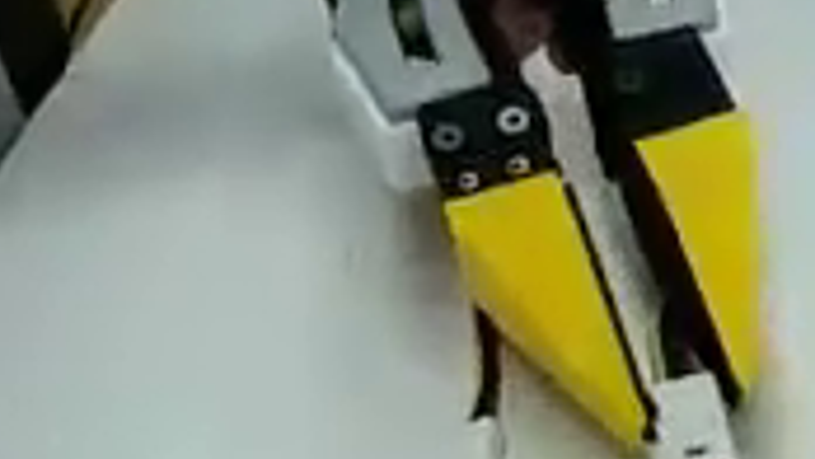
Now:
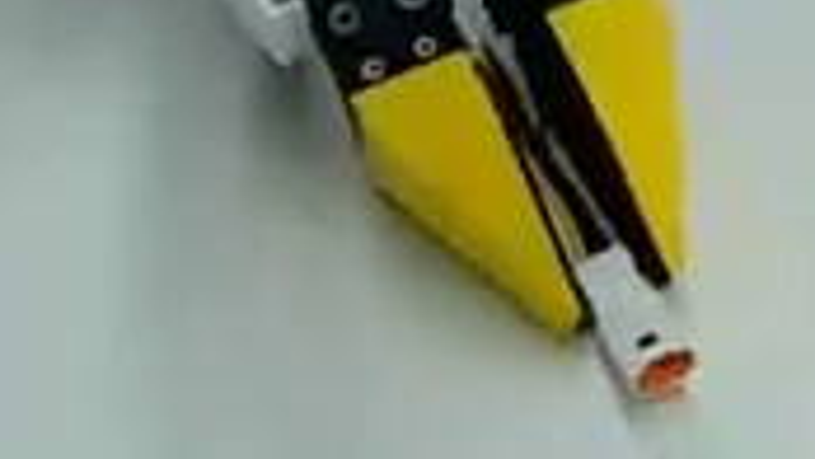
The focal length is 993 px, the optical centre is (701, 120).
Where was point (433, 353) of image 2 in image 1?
out of view
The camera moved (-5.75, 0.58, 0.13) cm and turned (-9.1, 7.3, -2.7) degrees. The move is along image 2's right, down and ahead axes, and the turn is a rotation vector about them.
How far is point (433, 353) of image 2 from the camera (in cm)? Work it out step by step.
Match in image 1: out of view, so can't triangulate
Depth: about 15.9 cm
